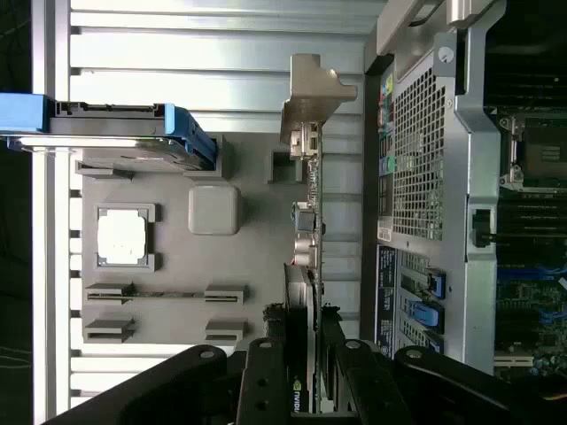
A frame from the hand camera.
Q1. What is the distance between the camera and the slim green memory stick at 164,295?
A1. about 32.6 centimetres

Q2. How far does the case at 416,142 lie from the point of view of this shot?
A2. about 24.4 centimetres

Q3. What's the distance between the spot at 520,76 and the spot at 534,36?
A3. about 3.5 centimetres

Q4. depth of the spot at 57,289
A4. about 34.2 centimetres

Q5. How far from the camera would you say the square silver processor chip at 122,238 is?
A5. about 32.0 centimetres

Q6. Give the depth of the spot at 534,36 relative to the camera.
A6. about 30.4 centimetres

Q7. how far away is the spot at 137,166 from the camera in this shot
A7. about 28.1 centimetres

